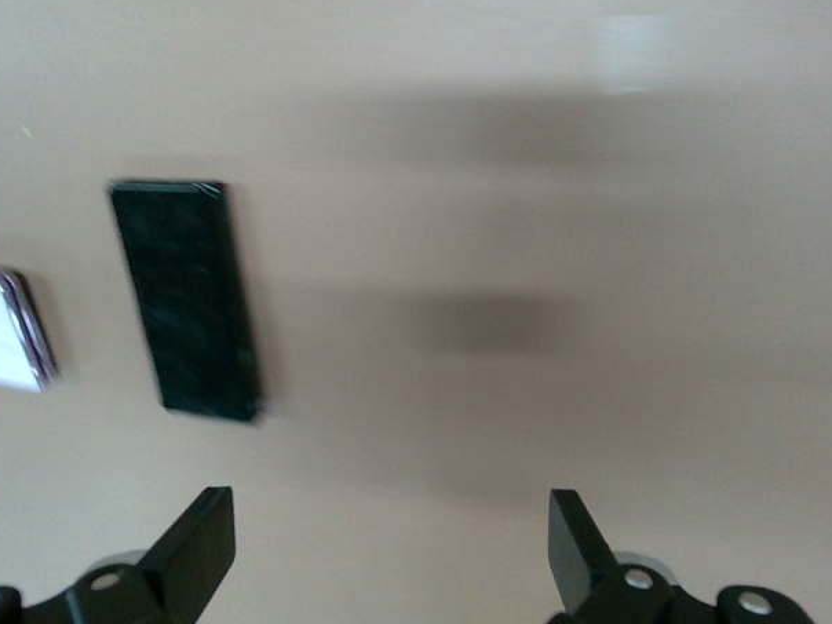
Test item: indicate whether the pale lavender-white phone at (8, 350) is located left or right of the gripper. left
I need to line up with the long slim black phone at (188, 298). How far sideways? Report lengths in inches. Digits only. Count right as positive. -5.4
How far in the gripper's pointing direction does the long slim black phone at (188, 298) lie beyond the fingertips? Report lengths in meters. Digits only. 0.171
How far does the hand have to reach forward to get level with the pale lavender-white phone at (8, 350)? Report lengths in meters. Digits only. 0.214
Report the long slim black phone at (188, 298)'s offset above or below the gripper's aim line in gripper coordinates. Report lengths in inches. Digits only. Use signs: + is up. 1.9
